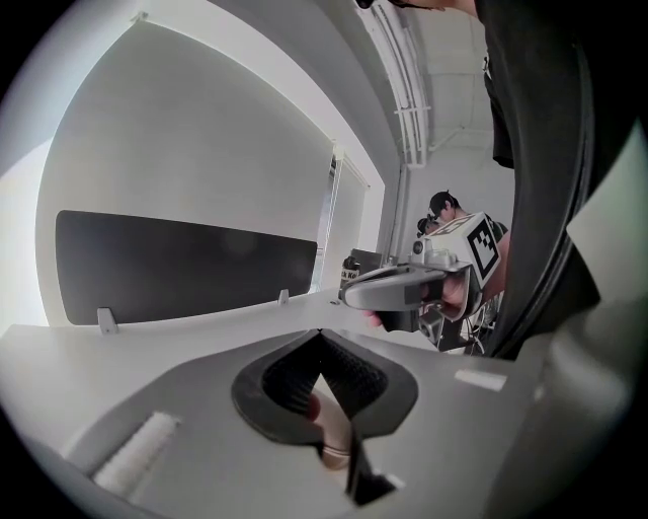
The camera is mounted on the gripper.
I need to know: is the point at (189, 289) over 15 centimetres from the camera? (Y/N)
Y.

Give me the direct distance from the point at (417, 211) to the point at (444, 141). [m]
1.613 metres.

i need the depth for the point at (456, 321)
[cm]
13.6 centimetres.

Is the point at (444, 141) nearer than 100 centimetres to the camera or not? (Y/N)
N.

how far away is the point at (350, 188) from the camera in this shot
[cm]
129.8 centimetres.

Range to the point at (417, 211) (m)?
2.504 metres.

